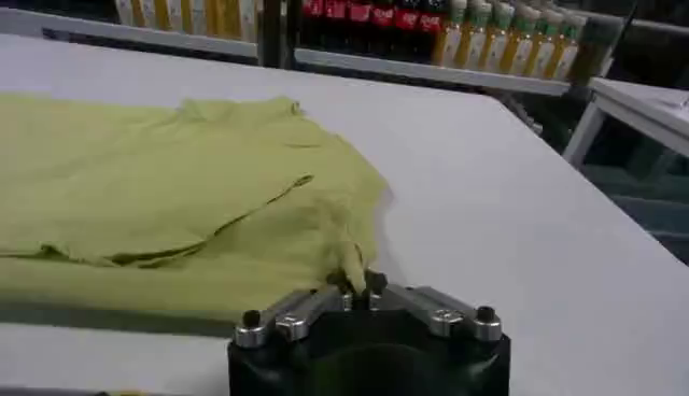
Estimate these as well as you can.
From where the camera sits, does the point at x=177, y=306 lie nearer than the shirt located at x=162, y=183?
yes

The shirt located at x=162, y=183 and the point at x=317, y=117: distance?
approx. 23.6 centimeters

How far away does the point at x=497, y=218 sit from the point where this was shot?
approx. 34.2 centimeters

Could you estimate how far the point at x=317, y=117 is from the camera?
approx. 48.8 centimeters

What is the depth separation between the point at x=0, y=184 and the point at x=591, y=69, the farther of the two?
approx. 78.7 centimeters

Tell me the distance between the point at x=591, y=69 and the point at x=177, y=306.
approx. 128.7 centimeters

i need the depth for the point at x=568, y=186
approx. 42.0 centimeters

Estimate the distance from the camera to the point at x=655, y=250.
approx. 33.3 centimeters

